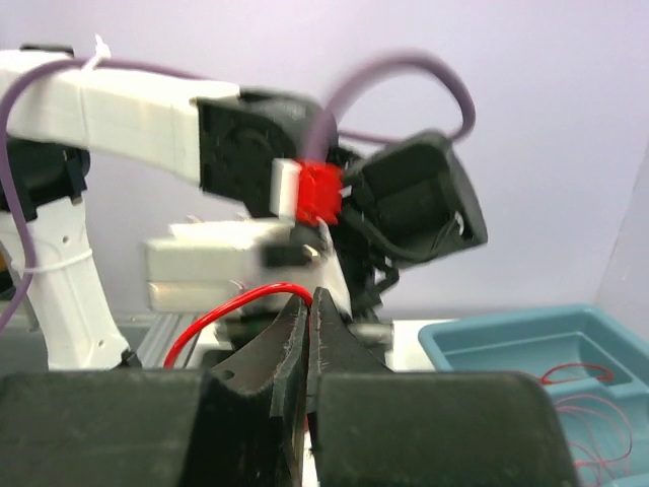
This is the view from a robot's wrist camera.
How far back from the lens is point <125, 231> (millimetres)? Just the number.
684
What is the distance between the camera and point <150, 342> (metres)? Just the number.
0.68
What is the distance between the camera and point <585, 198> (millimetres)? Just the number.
658
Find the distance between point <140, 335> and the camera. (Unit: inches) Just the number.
28
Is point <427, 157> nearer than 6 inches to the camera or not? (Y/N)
N
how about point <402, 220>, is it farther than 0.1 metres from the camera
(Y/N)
Y
